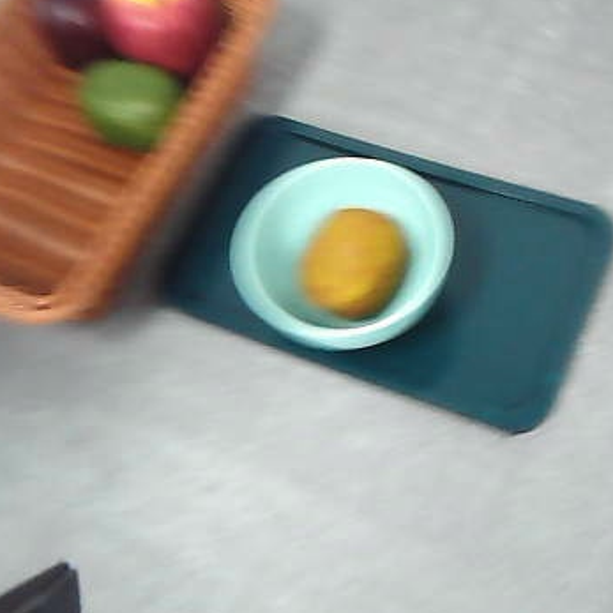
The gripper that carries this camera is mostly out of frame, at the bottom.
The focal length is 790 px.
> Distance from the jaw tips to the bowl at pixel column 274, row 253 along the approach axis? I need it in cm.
37.6 centimetres
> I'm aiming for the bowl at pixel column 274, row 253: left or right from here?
left
